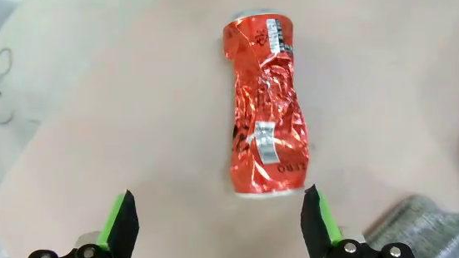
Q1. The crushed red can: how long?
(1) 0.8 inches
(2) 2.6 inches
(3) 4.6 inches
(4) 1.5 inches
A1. (3) 4.6 inches

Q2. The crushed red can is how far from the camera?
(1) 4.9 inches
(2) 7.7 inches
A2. (2) 7.7 inches

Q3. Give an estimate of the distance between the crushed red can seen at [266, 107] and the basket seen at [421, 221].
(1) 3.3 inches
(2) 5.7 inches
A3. (2) 5.7 inches

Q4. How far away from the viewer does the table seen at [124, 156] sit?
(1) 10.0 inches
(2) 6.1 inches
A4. (1) 10.0 inches

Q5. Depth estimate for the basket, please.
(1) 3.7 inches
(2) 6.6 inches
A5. (2) 6.6 inches

